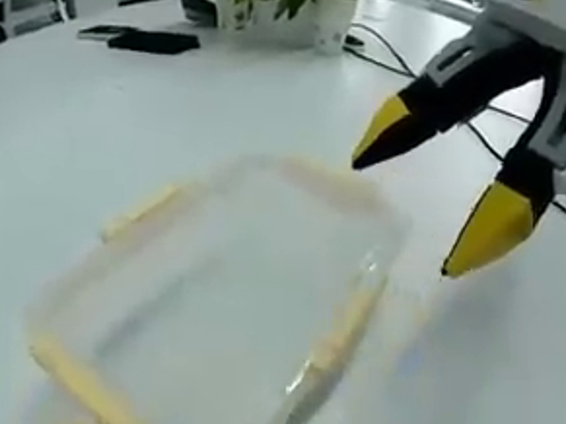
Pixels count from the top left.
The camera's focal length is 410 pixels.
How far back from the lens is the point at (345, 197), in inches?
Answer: roughly 13.8 inches
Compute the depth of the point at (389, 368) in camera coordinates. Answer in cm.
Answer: roughly 22.1 centimeters
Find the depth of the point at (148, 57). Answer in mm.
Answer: roughly 618 millimeters
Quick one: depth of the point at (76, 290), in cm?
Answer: roughly 23.3 centimeters
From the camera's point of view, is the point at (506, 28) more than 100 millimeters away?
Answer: yes
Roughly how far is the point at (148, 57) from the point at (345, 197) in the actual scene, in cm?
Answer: roughly 44.9 centimeters
